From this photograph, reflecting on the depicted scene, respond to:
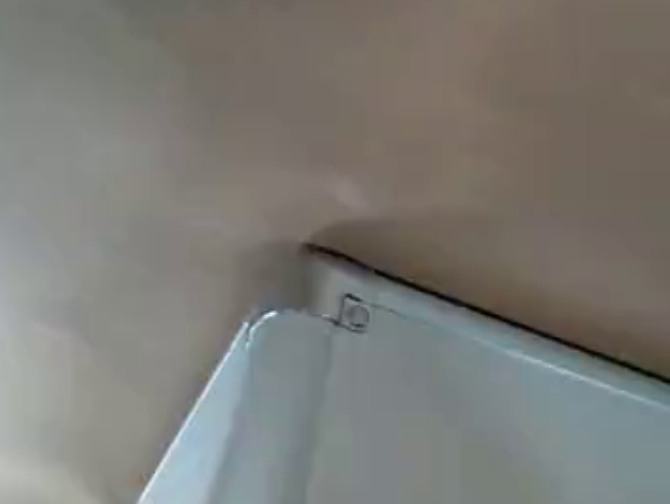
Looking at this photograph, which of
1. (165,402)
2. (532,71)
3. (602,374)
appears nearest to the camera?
(532,71)

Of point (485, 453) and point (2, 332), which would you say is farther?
point (2, 332)

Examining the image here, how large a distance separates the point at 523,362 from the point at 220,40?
0.335ft

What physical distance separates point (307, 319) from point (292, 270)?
0.022 metres

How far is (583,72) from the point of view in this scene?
134 mm

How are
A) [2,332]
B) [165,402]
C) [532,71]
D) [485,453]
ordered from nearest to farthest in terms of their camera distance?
[532,71]
[485,453]
[2,332]
[165,402]

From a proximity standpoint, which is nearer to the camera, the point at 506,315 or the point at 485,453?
the point at 485,453

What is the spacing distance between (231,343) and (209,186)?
0.052 meters

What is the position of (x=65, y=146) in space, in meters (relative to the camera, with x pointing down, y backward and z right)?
(-0.023, -0.168, -0.059)

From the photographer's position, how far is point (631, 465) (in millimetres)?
173

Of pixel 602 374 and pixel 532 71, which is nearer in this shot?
pixel 532 71

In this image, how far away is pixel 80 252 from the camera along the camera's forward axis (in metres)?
0.197

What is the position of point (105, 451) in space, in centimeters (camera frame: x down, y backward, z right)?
(7.8, -29.2, -8.9)

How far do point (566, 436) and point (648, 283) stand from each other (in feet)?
0.142

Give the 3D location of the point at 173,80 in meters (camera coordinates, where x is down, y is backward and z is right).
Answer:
(-0.034, -0.150, -0.032)

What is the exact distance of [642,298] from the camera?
0.181 metres

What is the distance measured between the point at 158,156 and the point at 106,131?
0.038 ft

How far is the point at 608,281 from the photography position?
178mm

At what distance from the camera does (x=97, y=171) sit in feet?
0.567

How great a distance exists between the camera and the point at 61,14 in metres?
0.141

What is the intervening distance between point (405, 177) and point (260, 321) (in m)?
0.047

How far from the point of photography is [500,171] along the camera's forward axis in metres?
0.156

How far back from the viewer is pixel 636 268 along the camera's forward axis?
0.173 metres
